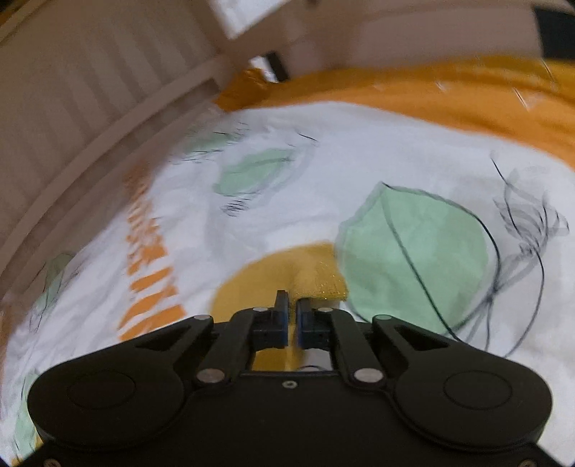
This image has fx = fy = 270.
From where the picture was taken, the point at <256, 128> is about 0.40 m away.
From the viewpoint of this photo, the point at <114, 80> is 0.65 m away.
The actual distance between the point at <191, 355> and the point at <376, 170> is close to 0.19 m.
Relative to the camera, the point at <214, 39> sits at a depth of 0.73 m.
